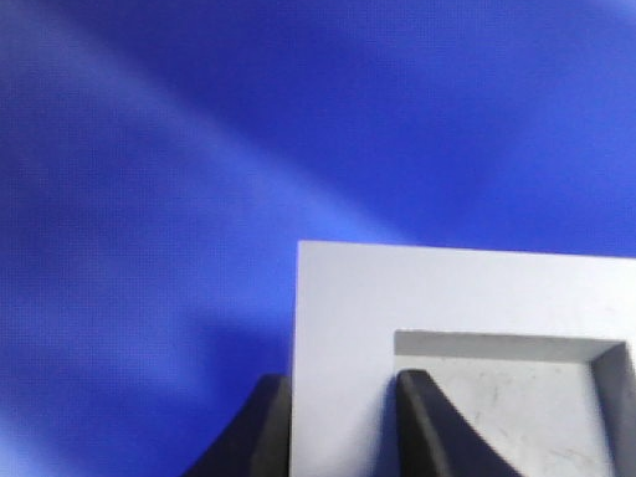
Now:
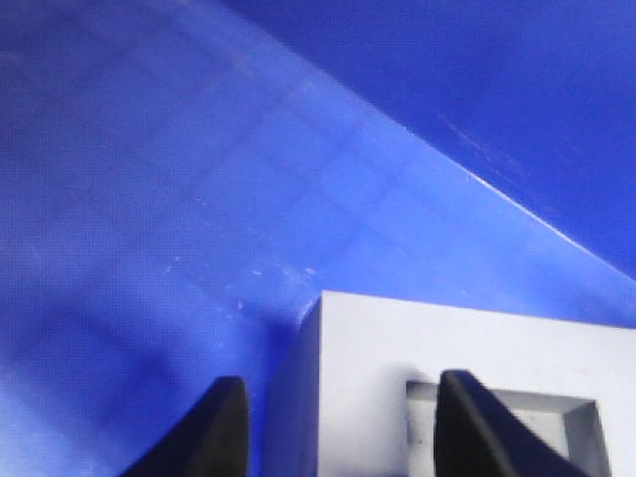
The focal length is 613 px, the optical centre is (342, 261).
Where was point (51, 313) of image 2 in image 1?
[85, 394]
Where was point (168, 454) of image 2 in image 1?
on the gripper
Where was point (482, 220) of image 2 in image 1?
hidden
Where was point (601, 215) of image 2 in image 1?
hidden
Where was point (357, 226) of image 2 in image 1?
hidden
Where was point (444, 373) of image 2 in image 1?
moved
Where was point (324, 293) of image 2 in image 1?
moved
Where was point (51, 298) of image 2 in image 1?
[85, 381]
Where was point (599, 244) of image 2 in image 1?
hidden
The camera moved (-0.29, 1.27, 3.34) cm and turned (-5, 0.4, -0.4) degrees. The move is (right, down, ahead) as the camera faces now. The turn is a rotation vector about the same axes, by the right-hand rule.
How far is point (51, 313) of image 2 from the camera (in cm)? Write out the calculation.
In image 1: (85, 394)
Lens distortion: small
Corrected for the turn = (85, 394) rotated by (5, -0.4, 0.4) degrees = (83, 337)
Shift in x = 83 - 51 = 32 px
Pixels from centre = 83 - 342 = -259 px
Depth = (focal length · move right - pixels from centre · move ahead) / shift = (613 · (-0.29) - (-259) · 3.34) / 32 = (-177.77 - (-865.06)) / 32 = 687.29 / 32 = 21.5 cm
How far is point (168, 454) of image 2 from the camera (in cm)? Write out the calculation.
In image 1: it moves with the camera, so can't triangulate
Estimated depth ≈ 8.8 cm
